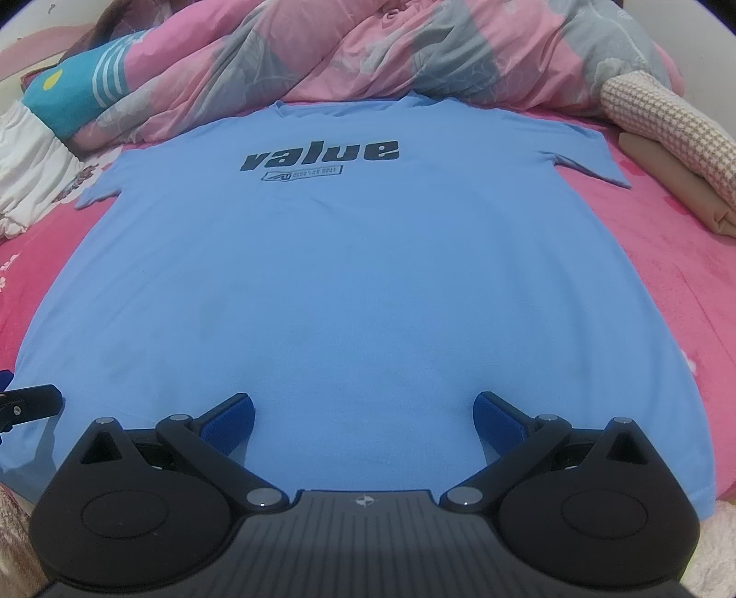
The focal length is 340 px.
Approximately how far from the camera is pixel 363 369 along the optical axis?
15.6 cm

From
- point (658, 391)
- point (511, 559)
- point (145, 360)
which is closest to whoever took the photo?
point (511, 559)

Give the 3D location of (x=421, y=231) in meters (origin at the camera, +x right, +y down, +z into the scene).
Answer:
(0.037, -0.056, 0.221)

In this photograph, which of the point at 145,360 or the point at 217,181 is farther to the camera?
the point at 217,181

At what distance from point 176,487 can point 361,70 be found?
0.541m

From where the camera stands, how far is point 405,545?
0.155 feet

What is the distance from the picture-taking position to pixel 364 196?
0.257m

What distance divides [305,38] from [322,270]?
463mm

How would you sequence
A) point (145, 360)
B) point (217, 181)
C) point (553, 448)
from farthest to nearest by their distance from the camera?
point (217, 181), point (145, 360), point (553, 448)

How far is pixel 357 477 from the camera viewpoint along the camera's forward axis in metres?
0.124

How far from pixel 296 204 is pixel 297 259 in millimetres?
71

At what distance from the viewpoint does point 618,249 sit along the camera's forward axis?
0.650 feet

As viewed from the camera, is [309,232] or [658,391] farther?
[309,232]

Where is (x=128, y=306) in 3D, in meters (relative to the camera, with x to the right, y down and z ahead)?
(-0.159, -0.007, 0.195)

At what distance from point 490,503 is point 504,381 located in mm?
98

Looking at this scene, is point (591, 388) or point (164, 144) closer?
point (591, 388)

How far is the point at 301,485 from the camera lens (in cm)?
12.3

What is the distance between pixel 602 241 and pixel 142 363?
31.1cm

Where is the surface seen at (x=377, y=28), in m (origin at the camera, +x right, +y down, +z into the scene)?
(0.022, -0.475, 0.425)

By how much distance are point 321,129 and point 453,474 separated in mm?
401

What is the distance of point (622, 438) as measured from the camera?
0.069 meters

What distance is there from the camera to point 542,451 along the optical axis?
7.0cm

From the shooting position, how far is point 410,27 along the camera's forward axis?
1.268 ft
